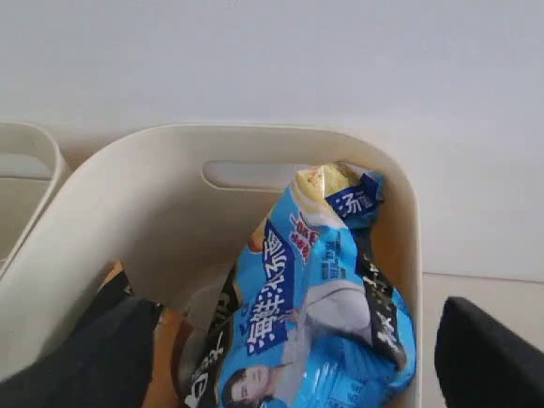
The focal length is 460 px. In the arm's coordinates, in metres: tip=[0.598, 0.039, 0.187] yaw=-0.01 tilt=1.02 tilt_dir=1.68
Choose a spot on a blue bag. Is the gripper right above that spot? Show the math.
Blue bag: at (309, 356)
Spot straight below the gripper: (317, 379)
Gap right in the picture ≈ -0.003 m
Gap up in the picture ≈ 0.008 m
Picture right, in the arm's axes = (cos(yaw), sin(yaw)) = (cos(-0.01), sin(-0.01)) = (1.000, -0.010)
Picture up, in the arm's axes = (-sin(yaw), cos(yaw)) = (0.010, 1.000)
Move = gap right × picture right + gap up × picture up = -0.003 × (1.000, -0.010) + 0.008 × (0.010, 1.000) = (-0.003, 0.008) m
Goal = tip + move = (0.598, 0.039) + (-0.003, 0.008) = (0.595, 0.047) m
Length of the move = √((-0.003)² + 0.008²) = 0.009 m
Lined up (within 0.02 m)? 0.009 < 0.02, so yes
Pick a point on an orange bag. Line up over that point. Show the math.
Orange bag: at (167, 376)
Spot straight below the gripper: (317, 379)
Gap right in the picture ≈ -0.084 m
Gap up in the picture ≈ 0.025 m
Picture right, in the arm's axes = (cos(yaw), sin(yaw)) = (cos(-0.01), sin(-0.01)) = (1.000, -0.010)
Picture up, in the arm's axes = (-sin(yaw), cos(yaw)) = (0.010, 1.000)
Move = gap right × picture right + gap up × picture up = -0.084 × (1.000, -0.010) + 0.025 × (0.010, 1.000) = (-0.084, 0.026) m
Goal = tip + move = (0.598, 0.039) + (-0.084, 0.026) = (0.514, 0.065) m
Length of the move = √((-0.084)² + 0.026²) = 0.088 m
Lined up already (within 0.02 m)? 0.088 ≥ 0.02, so no
